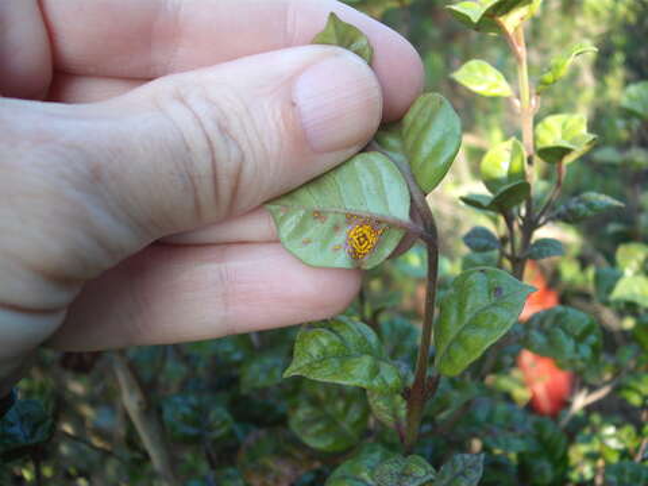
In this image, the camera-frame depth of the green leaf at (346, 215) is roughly 6.8 in.
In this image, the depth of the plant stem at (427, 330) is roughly 6.6 in.
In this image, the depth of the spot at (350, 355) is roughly 6.7 in.
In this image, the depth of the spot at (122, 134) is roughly 6.9 in.
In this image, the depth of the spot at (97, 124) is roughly 6.9 in.
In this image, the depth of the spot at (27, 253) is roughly 6.6 in.
